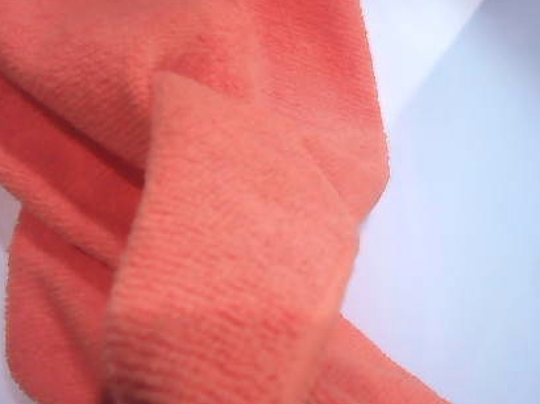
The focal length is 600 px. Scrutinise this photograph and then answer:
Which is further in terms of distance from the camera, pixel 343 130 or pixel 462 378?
pixel 462 378

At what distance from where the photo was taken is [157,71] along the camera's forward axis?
6.57 inches

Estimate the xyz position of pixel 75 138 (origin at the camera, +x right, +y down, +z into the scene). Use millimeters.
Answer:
(-58, -19, 184)

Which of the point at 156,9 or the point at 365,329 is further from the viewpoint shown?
the point at 365,329

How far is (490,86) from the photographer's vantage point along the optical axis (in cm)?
26.8

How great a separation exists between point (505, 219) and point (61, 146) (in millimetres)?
179

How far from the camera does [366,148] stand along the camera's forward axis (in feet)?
0.694

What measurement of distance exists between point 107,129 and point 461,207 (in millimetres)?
152

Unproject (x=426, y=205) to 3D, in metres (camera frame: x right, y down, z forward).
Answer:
(0.065, 0.002, 0.248)

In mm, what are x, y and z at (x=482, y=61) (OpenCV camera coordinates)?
(96, -64, 270)

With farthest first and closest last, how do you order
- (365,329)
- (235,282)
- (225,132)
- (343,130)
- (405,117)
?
(405,117) > (365,329) > (343,130) > (225,132) > (235,282)

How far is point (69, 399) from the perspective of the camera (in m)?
0.185

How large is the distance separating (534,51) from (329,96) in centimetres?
12.4

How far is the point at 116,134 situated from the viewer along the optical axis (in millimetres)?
167

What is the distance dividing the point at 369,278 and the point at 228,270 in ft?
0.438

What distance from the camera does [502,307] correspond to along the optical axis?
24.3cm

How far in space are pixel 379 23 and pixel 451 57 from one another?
0.035 metres

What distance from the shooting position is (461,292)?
0.242 metres

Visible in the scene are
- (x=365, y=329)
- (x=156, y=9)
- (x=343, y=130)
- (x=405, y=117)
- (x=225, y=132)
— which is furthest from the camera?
(x=405, y=117)

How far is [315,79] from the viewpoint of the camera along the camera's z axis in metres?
0.214

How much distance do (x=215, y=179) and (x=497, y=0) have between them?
0.209 meters

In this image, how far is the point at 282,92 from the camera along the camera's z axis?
0.678ft
